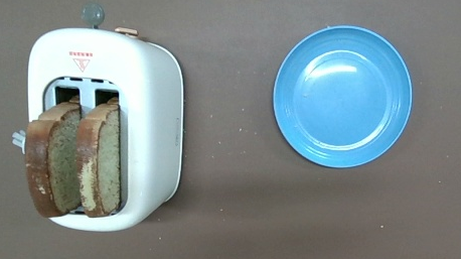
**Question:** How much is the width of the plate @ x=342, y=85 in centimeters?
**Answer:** 19.6 cm

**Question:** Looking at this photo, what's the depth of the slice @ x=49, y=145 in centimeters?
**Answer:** 35.6 cm

